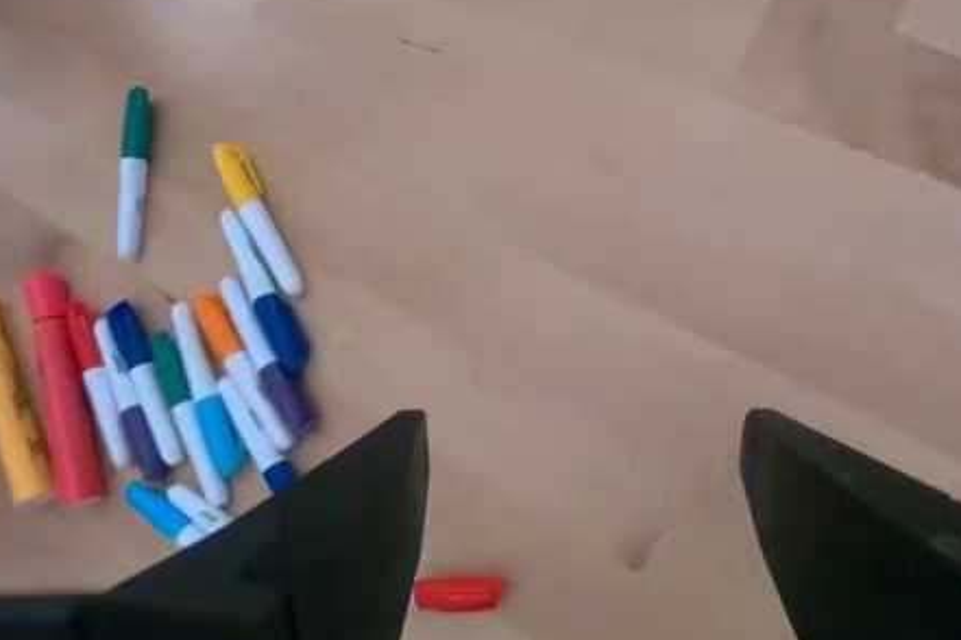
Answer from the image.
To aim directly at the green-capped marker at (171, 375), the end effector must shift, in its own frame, down.
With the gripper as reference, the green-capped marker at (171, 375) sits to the left.
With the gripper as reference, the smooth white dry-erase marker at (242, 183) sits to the left.
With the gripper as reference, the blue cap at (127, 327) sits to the left.
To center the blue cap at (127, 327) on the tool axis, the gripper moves 8.3 inches left and 2.6 inches down.
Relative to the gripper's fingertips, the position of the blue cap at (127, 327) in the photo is higher.
